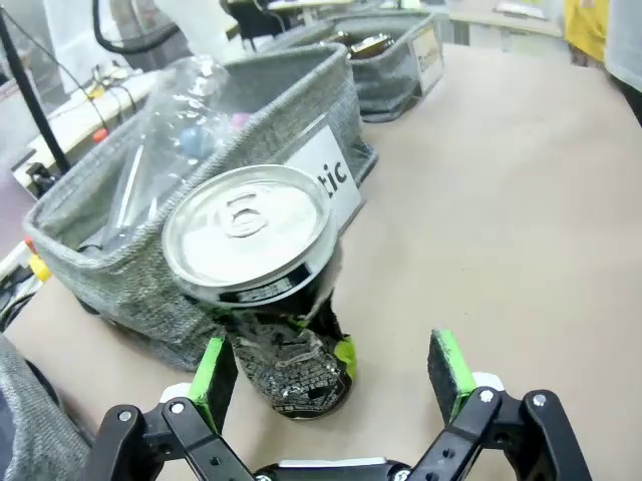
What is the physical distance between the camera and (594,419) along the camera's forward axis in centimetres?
15.1

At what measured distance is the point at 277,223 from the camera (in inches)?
4.50

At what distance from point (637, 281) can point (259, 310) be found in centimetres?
27.8

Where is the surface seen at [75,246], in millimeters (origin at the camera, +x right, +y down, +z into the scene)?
(-247, -3, 309)

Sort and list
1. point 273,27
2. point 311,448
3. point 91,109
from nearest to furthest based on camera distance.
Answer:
point 311,448, point 91,109, point 273,27

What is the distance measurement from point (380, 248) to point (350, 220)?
0.039 meters

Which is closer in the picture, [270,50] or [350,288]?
[350,288]

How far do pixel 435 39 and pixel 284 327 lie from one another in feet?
1.833

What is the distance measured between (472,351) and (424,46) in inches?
17.49

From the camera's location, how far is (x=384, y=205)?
0.310m

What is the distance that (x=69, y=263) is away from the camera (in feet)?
0.573

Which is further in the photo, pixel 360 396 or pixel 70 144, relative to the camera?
pixel 70 144

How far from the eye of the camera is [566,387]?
6.70 inches

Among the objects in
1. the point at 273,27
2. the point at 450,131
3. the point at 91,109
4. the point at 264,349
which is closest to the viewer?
the point at 264,349

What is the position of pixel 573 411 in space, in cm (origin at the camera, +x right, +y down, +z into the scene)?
(14.4, 9.3, 15.9)

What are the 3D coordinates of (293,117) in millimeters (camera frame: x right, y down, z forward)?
(-19, -90, 239)

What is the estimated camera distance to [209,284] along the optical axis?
103 mm

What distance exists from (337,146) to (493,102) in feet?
0.955

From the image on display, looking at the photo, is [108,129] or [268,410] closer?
[268,410]

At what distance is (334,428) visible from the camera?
0.184 meters

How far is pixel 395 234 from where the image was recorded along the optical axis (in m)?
0.283

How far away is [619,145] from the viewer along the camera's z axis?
0.327 m

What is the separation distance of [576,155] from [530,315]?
0.763ft
